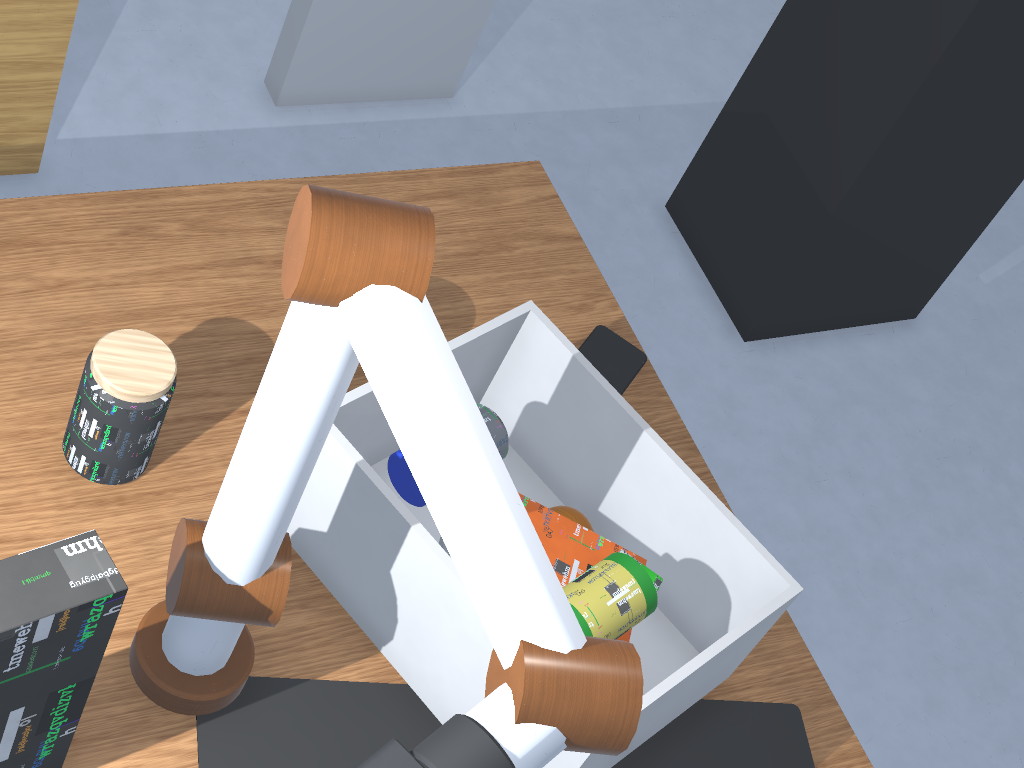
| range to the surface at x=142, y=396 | 1.7m. |
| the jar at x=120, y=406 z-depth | 1.7m. |
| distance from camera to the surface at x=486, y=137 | 3.7m. |
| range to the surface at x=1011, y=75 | 3.2m. |
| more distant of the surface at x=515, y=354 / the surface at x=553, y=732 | The surface at x=515, y=354. |
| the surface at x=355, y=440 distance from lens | 1.9m. |
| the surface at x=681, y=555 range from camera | 1.9m. |
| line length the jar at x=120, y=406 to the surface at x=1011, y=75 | 1.9m. |
